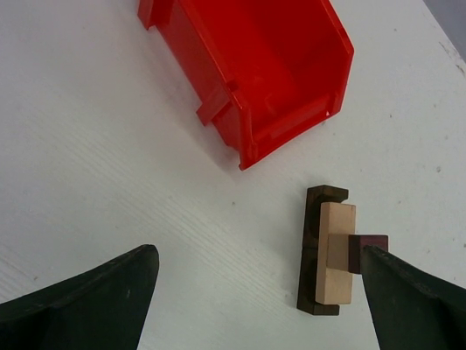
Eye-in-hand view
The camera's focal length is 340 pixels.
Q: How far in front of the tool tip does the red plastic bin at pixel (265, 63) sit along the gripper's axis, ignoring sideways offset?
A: 0.251 m
